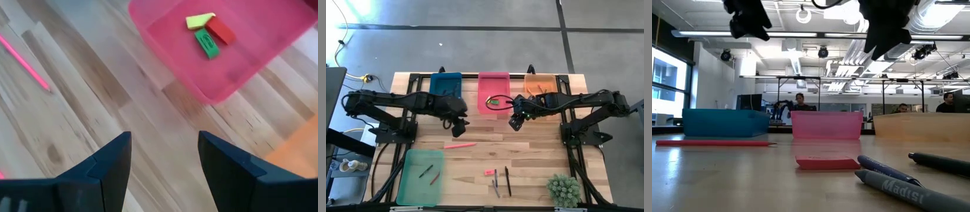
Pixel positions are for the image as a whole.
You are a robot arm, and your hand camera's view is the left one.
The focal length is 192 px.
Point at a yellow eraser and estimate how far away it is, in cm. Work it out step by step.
Pixel: (199, 21)
Endpoints: (186, 24), (210, 19)
Span in pixels = sqrt((210 - 186)**2 + (24 - 19)**2) = 25 px
Physical span ~ 3.9 cm
Depth = focal length * physical span / span in pixels = 192 * 3.9 / 25 = 30.0 cm
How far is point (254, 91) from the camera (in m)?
0.292
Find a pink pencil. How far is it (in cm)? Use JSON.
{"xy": [20, 58], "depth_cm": 34.0}
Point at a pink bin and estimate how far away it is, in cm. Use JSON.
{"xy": [263, 53], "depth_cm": 30.0}
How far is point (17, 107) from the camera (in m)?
0.325
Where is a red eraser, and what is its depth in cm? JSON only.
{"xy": [220, 29], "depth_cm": 30.2}
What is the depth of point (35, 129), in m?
0.313
